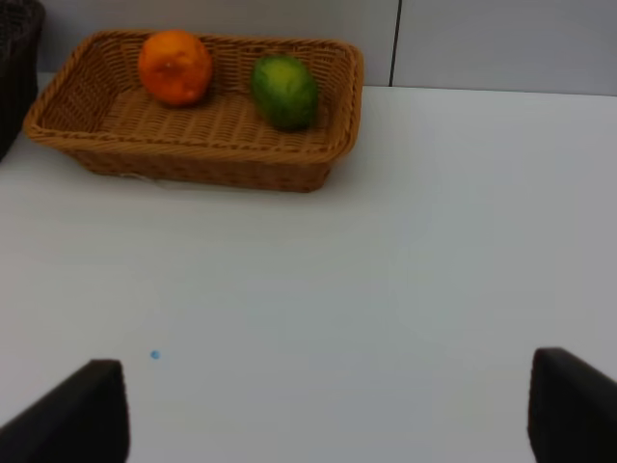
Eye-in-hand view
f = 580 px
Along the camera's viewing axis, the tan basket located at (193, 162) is 51.9cm out.
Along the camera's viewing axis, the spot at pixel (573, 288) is 46.0cm out.
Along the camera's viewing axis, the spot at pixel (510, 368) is 41.1cm out.
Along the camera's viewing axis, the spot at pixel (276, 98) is 55.8cm out.
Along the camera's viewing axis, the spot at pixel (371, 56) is 63.6cm out.
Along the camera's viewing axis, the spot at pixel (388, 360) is 41.8cm out.
